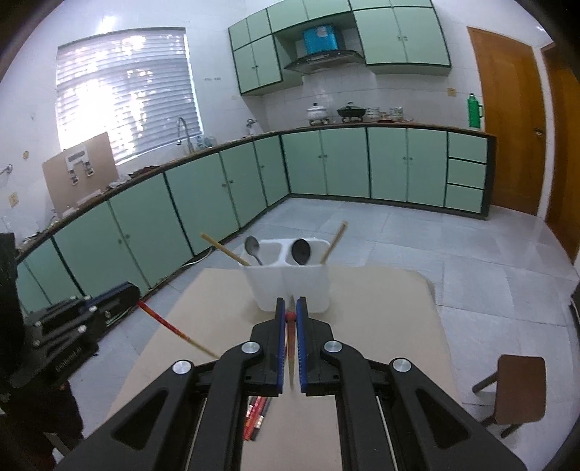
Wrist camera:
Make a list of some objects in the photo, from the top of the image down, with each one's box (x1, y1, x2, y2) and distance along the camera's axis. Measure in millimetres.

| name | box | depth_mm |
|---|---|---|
| black range hood | [285, 50, 365, 74] | 1562 |
| white pot | [307, 103, 328, 121] | 2005 |
| black ladle | [244, 236, 263, 266] | 395 |
| white utensil holder | [240, 238, 330, 313] | 356 |
| black ladle | [291, 239, 311, 265] | 379 |

